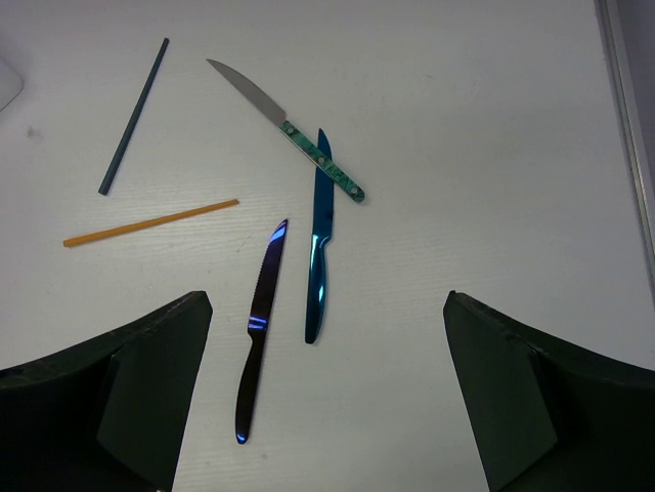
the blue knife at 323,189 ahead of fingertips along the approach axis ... 22 cm
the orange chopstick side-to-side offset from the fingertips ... 26 cm to the left
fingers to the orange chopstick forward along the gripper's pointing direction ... 19 cm
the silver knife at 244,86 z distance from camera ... 43 cm
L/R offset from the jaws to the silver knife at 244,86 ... 9 cm to the left
